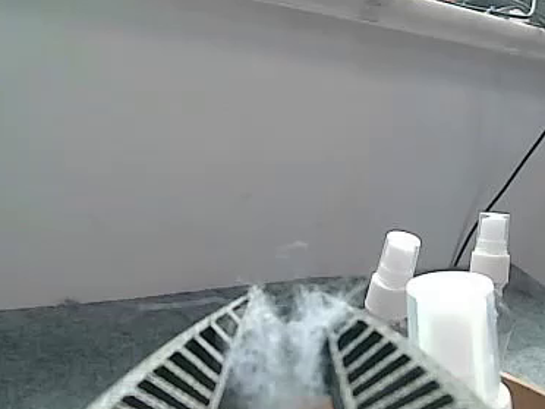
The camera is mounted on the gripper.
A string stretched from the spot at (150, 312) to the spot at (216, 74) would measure 0.199 meters.
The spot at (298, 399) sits 0.116 meters from the camera.
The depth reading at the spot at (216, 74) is 0.504 meters.
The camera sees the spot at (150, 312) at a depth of 0.541 meters.
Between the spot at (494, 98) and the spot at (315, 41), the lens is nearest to the spot at (315, 41).
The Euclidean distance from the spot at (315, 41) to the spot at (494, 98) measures 0.242 meters.
